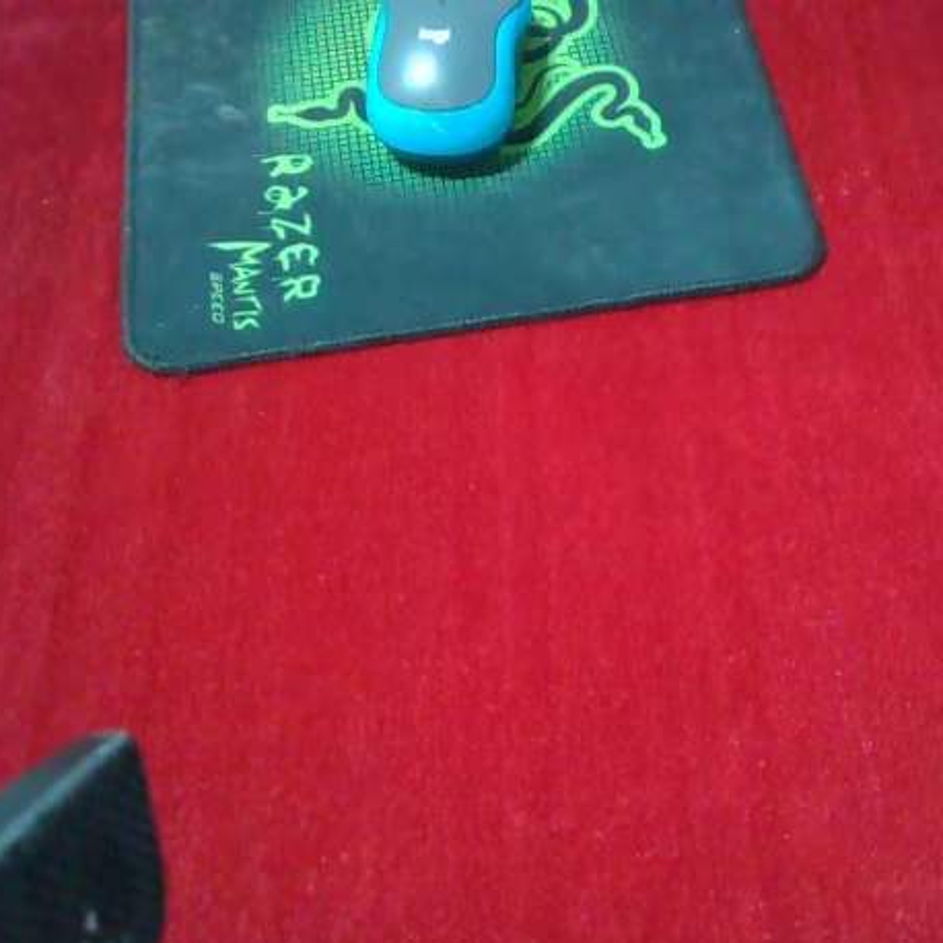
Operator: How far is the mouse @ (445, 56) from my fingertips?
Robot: roughly 15.1 inches
